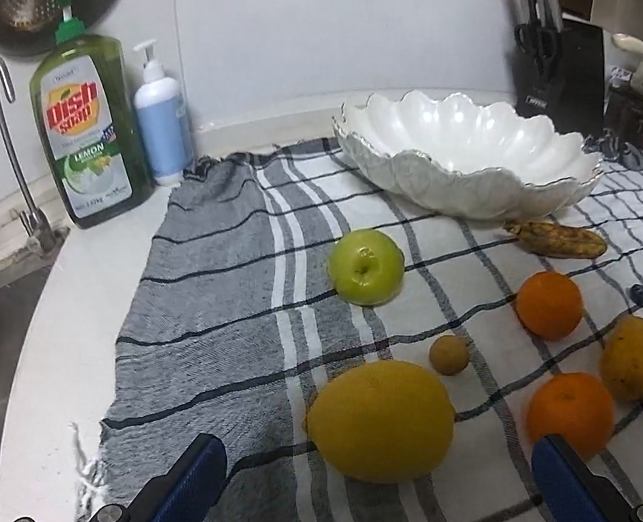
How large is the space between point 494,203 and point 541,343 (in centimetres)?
11.9

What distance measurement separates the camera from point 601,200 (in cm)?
36.4

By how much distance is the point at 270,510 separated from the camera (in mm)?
142

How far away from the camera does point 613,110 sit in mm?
518

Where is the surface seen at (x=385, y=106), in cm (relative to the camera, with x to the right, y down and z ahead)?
(7.3, -19.9, 44.3)

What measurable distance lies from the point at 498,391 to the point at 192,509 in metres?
0.170

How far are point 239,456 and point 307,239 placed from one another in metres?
0.192

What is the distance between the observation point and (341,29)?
448mm

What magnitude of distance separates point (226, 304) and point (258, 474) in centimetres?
12.9

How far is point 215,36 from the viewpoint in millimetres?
412

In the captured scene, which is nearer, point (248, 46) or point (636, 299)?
point (636, 299)

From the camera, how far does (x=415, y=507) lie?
138 mm

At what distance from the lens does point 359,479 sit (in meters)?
0.136

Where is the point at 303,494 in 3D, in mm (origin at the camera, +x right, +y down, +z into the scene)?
(-12, 106, 148)

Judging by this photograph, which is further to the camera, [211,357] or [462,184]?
[462,184]

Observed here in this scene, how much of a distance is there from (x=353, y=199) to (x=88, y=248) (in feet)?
0.952

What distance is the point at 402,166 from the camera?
11.09 inches

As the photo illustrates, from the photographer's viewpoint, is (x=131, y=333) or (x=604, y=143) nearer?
(x=131, y=333)

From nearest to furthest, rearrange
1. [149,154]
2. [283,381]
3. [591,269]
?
[283,381]
[591,269]
[149,154]

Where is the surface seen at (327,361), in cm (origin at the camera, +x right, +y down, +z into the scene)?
(0.3, 5.7, 20.9)

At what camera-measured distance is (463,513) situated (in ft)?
0.431

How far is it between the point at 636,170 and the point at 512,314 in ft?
1.629

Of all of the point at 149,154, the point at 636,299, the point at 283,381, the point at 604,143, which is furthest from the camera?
the point at 604,143
